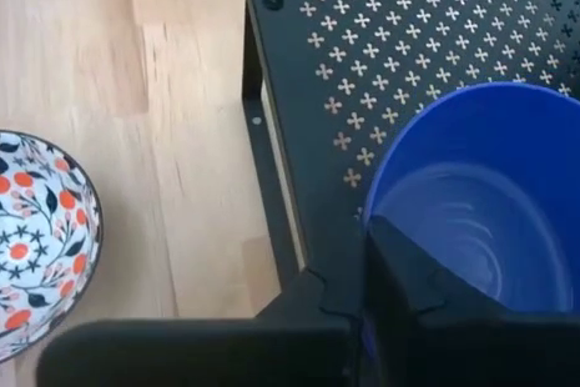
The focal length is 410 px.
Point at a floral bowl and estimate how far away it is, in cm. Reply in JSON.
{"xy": [15, 219], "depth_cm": 24.5}
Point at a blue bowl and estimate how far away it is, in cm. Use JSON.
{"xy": [517, 185], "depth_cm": 15.0}
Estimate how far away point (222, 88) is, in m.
0.308
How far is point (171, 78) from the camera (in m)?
0.302
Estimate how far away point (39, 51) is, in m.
0.288
